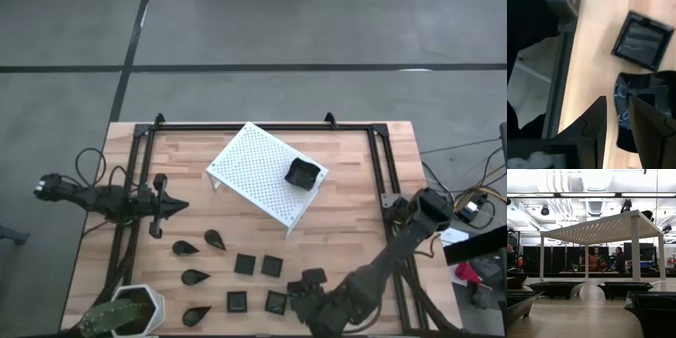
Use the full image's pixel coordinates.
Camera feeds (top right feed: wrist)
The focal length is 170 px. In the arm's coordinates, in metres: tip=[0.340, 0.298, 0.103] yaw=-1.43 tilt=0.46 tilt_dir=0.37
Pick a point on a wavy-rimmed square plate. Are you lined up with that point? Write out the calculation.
Wavy-rimmed square plate: at (662, 101)
Spot straight below the gripper: (623, 99)
Offset right in the image ≈ 0.048 m
Offset up in the image ≈ -0.002 m
Image right, in the arm's axes = (cos(yaw), sin(yaw)) = (cos(-1.43), sin(-1.43)) = (0.140, -0.990)
Image up, in the arm's axes = (-sin(yaw), cos(yaw)) = (0.990, 0.140)
Move = offset right × image right + offset up × image up = 0.048 × (0.140, -0.990) + (-0.002) × (0.990, 0.140) = (0.005, -0.048) m
Goal = tip + move = (0.340, 0.298) + (0.005, -0.048) = (0.345, 0.250) m
Length of the move = √(0.005² + (-0.048)²) = 0.048 m
Lined up (within 0.02 m)? 0.048 ≥ 0.02, so no
